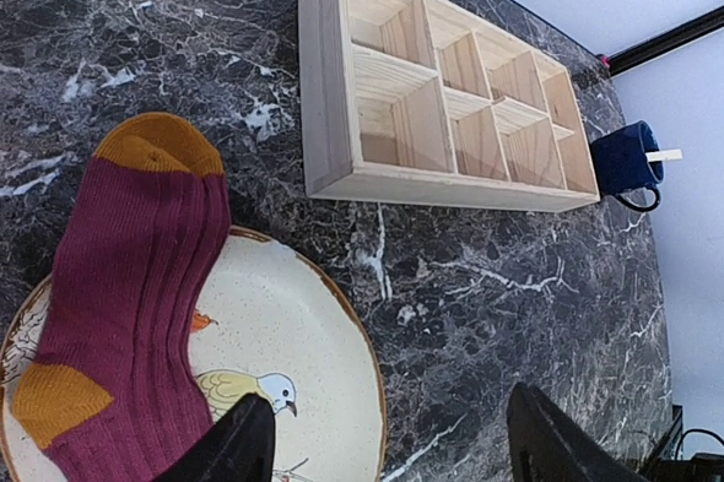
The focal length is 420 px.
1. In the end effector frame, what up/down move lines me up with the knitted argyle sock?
59 mm down
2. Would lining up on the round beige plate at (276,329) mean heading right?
no
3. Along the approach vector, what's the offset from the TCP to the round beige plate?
approx. 100 mm
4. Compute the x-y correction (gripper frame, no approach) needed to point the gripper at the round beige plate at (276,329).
58 mm left, then 69 mm down
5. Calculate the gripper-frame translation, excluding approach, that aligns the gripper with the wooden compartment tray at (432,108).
32 mm right, then 20 mm up
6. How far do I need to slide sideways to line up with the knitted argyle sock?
121 mm left
